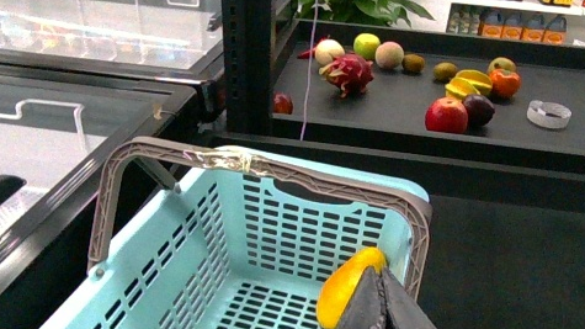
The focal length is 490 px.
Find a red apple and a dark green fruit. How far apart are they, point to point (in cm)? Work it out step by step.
Red apple: at (446, 113), depth ≈ 111.1 cm
Dark green fruit: at (479, 107), depth ≈ 115.4 cm
Difference in the image plane ≈ 9.2 cm
Depth difference = 115.4 − 111.1 = 4.3 cm
Distance = √(difference in the image plane² + depth difference²) = √(9.2² + 4.3²) = 10.2 cm
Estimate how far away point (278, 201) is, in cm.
65.4
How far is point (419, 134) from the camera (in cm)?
100.7
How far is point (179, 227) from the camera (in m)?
0.552
